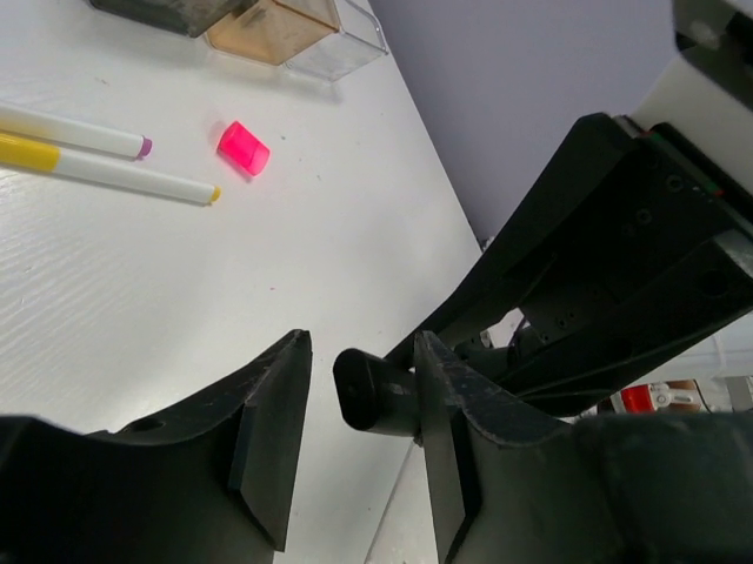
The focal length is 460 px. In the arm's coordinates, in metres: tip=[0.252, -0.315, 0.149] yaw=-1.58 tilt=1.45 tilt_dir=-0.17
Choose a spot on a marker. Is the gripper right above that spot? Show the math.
Marker: pixel (19, 152)
Going straight down, the gripper lands at: (136, 401)
Offset right in the image: about -0.083 m
Offset up in the image: about 0.092 m
Image right, in the arm's axes = (cos(yaw), sin(yaw)) = (cos(-1.58), sin(-1.58)) = (-0.009, -1.000)
Image up, in the arm's axes = (-sin(yaw), cos(yaw)) = (1.000, -0.009)
Move = offset right * image right + offset up * image up = -0.083 * (-0.009, -1.000) + 0.092 * (1.000, -0.009) = (0.093, 0.082) m
Target = tip + move = (0.252, -0.315) + (0.093, 0.082) = (0.345, -0.233) m
Length of the move = sqrt(0.093^2 + 0.082^2) = 0.124 m
Lined up (within 0.02 m)? 0.124 >= 0.02, so no
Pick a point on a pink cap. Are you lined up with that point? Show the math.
Pink cap: pixel (239, 146)
Going straight down, the gripper lands at: (136, 401)
Offset right in the image: about 0.020 m
Offset up in the image: about 0.175 m
Image right, in the arm's axes = (cos(yaw), sin(yaw)) = (cos(-1.58), sin(-1.58)) = (-0.009, -1.000)
Image up, in the arm's axes = (-sin(yaw), cos(yaw)) = (1.000, -0.009)
Move = offset right * image right + offset up * image up = 0.020 * (-0.009, -1.000) + 0.175 * (1.000, -0.009) = (0.175, -0.022) m
Target = tip + move = (0.252, -0.315) + (0.175, -0.022) = (0.427, -0.337) m
Length of the move = sqrt(0.175^2 + (-0.022)^2) = 0.176 m
Lined up (within 0.02 m)? 0.176 >= 0.02, so no
